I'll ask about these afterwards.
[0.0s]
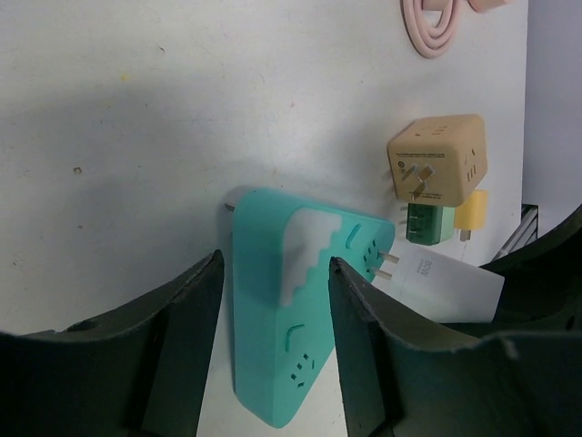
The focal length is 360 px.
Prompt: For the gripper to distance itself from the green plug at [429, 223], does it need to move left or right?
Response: left

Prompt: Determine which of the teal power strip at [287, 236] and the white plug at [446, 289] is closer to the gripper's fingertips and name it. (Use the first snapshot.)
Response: teal power strip

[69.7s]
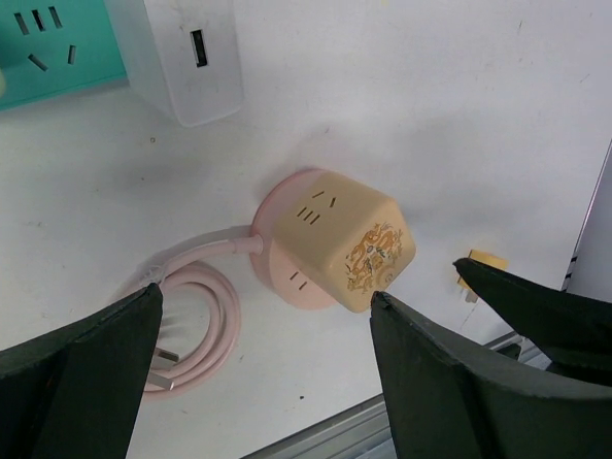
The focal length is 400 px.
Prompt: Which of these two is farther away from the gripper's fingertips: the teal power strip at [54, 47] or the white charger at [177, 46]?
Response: teal power strip

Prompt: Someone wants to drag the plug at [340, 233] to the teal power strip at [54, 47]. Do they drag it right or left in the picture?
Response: left

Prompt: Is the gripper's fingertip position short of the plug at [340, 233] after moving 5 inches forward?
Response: no

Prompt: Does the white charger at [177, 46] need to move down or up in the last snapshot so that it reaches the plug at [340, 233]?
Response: down

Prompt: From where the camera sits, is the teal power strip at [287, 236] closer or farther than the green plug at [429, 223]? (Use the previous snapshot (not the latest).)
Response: closer

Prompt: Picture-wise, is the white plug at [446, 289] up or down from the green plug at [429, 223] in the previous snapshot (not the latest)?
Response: down

